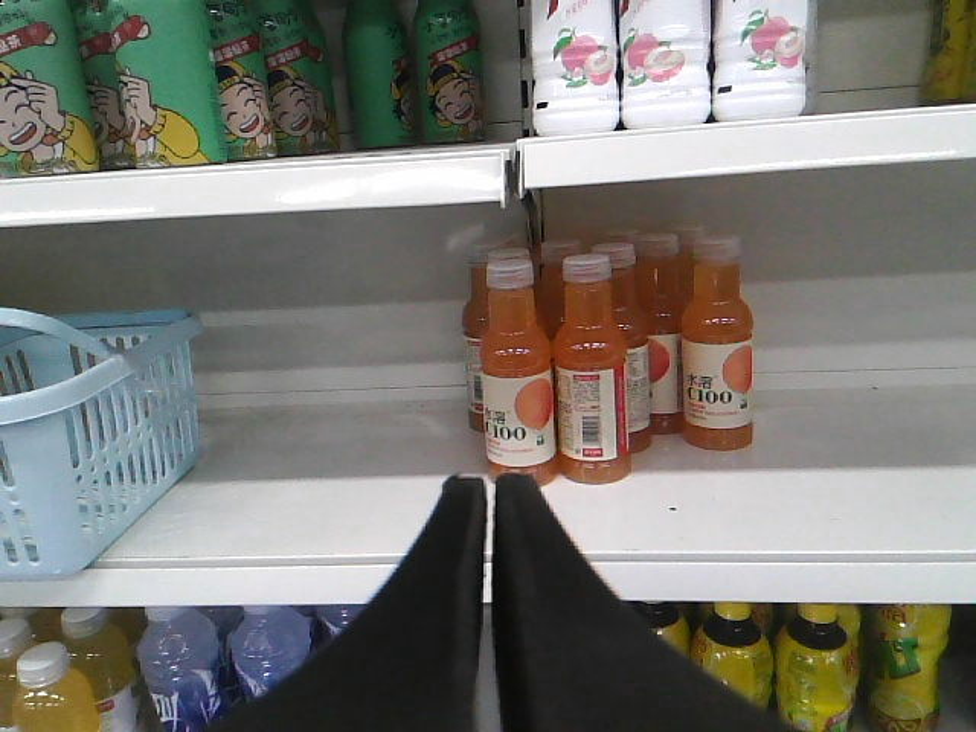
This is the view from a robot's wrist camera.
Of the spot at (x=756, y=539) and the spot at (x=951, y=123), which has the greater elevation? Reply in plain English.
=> Of the spot at (x=756, y=539) and the spot at (x=951, y=123), the spot at (x=951, y=123) is higher.
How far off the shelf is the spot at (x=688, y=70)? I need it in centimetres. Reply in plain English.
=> Relative to the shelf, the height of the spot at (x=688, y=70) is 33.1 cm.
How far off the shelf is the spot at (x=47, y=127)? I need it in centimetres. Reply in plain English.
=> Measured up from the shelf, the spot at (x=47, y=127) is at 32.6 cm.
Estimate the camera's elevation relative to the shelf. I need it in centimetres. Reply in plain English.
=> The lens's height over the shelf is 31.2 cm.
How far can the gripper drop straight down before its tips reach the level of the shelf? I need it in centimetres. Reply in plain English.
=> The tool tip's height over the shelf is 24.8 cm.
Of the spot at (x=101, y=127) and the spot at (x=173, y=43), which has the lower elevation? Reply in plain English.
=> The one that's lower is the spot at (x=101, y=127).
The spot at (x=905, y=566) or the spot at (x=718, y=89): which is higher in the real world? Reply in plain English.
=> Of the spot at (x=905, y=566) and the spot at (x=718, y=89), the spot at (x=718, y=89) is higher.
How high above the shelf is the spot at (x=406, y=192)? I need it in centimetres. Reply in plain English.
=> The spot at (x=406, y=192) is 26.9 cm above the shelf.
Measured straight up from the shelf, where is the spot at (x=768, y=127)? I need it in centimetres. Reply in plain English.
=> Relative to the shelf, the height of the spot at (x=768, y=127) is 29.2 cm.
